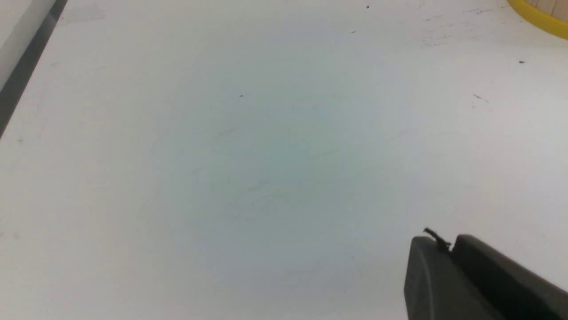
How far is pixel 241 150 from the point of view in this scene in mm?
362

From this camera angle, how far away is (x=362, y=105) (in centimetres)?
37.0

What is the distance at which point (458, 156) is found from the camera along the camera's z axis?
317mm

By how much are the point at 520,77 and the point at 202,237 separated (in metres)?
0.31

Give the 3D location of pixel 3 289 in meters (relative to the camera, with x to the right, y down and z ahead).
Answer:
(-0.225, 0.099, 0.318)

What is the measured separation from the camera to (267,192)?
1.080 feet

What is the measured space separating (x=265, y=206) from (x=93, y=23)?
16.27 inches

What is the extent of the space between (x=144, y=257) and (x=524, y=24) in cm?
41.1

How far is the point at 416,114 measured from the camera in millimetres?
351

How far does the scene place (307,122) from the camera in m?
0.37

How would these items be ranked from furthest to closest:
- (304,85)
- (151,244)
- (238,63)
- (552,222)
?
(238,63)
(304,85)
(151,244)
(552,222)

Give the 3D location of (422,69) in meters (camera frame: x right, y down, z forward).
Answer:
(0.130, -0.091, 0.384)

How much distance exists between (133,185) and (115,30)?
27.7 cm

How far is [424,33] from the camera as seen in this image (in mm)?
415

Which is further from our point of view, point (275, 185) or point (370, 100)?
point (370, 100)

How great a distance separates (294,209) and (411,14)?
26.8 centimetres

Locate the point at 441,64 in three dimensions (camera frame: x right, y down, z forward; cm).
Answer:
(14.8, -9.5, 38.3)

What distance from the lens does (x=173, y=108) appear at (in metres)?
0.42

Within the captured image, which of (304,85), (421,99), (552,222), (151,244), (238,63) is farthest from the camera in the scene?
(238,63)

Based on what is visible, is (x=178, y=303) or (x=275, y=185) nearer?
(x=178, y=303)

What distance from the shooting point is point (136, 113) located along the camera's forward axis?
421 millimetres

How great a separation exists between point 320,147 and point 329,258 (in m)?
0.10
